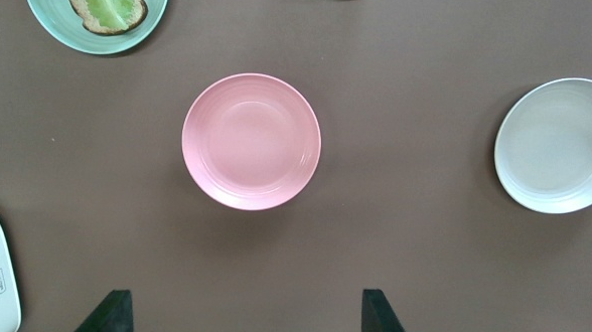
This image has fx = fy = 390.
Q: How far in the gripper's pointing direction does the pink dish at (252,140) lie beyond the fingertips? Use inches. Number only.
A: 16.5
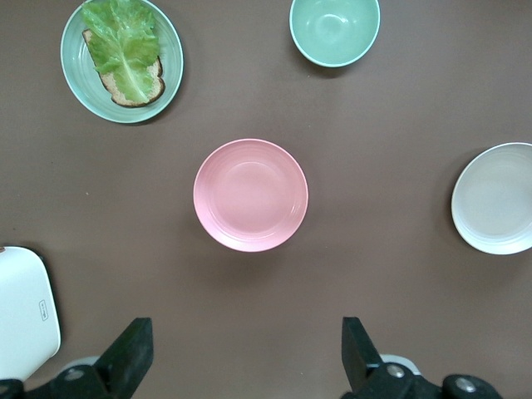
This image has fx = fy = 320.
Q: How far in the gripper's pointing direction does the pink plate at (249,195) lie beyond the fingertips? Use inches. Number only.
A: 16.5
